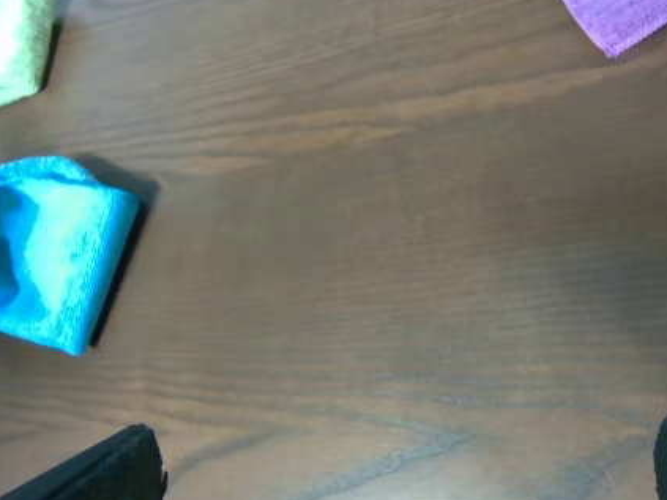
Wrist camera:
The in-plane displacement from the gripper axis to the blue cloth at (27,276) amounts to 27.4 centimetres left and 8.6 centimetres down.
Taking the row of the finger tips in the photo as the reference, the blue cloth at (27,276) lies above it.
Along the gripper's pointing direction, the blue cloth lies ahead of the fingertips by 26.6 centimetres.
